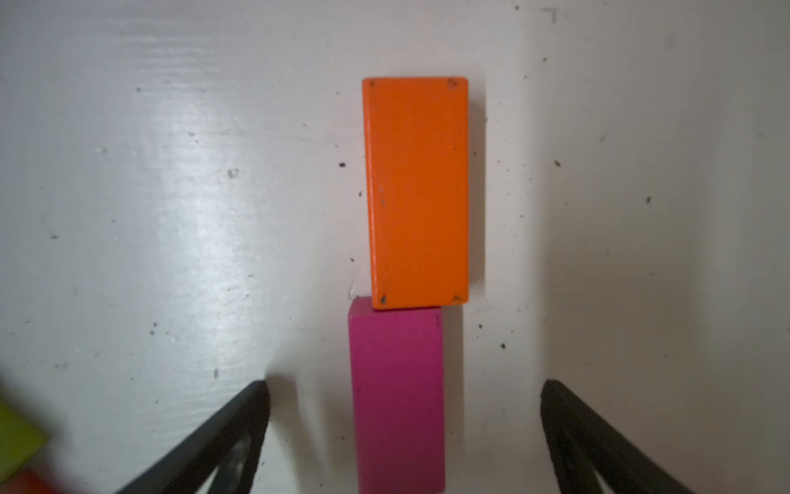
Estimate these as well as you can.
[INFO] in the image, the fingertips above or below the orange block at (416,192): below
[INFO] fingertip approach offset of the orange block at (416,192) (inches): 0.6
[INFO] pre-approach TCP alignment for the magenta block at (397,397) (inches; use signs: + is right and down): (-0.1, -0.3)
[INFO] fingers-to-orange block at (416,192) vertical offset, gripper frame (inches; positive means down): -2.5
